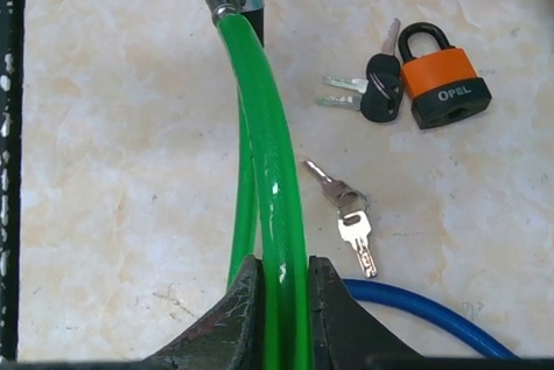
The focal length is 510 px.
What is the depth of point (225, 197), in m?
0.316
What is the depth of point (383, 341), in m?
0.087
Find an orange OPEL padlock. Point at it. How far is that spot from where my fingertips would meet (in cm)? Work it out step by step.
Where the fingertips would meet: pixel (295, 268), depth ≈ 14.9 cm
Orange OPEL padlock: pixel (444, 84), depth ≈ 30.6 cm
Forward = object depth - fingertip depth = 30.6 - 14.9 = 15.7 cm
Right of the fingertips ≈ 8.6 cm
Down from the fingertips ≈ -8.9 cm
Distance = √(forward² + right² + down²) = √(15.7² + 8.6² + (-8.9)²) = 20.0 cm
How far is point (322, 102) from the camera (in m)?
0.329
